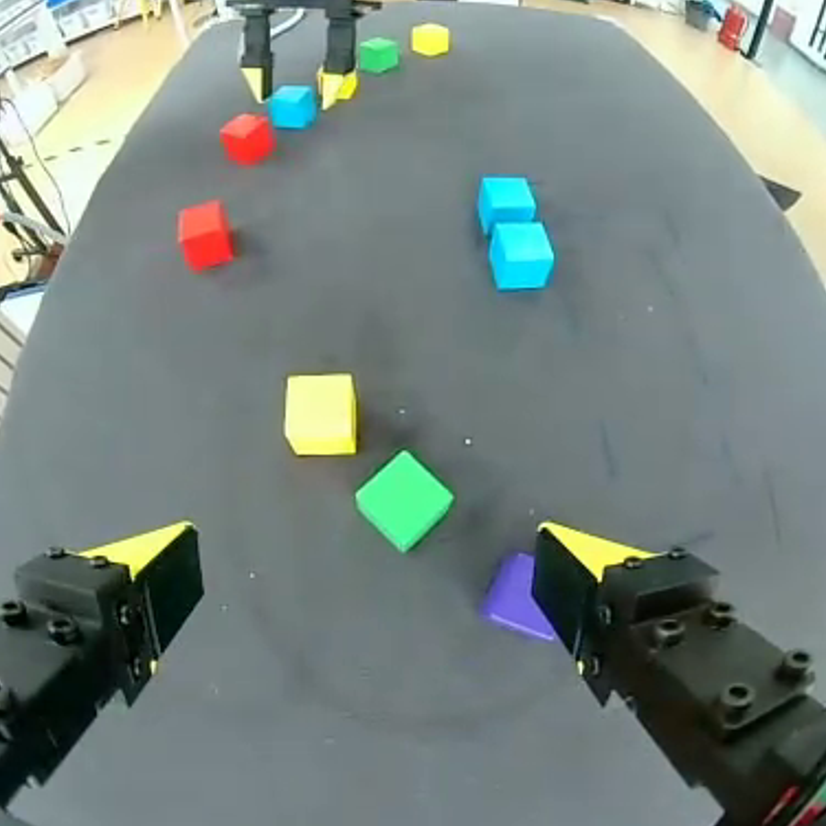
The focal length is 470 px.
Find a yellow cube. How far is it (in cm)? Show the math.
Location: (321, 414)
Edges: (286, 415), (356, 415)
Size in pixels = 356 - 286 = 70 px
Physical size: about 3.2 cm
Distance = focal length * physical size / size in pixels = 470 * 3.2 / 70 = 21.5 cm
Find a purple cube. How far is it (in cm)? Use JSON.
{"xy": [517, 598], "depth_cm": 16.4}
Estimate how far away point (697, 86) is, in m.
2.002
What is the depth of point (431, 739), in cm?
15.9
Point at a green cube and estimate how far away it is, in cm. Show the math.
Location: (407, 499)
Edges: (375, 472), (431, 528)
Size in pixels = sqrt((431 - 375)^2 + (528 - 472)^2) = 79 px
Physical size: about 3.3 cm
Distance = focal length * physical size / size in pixels = 470 * 3.3 / 79 = 19.6 cm
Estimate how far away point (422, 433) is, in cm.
23.3
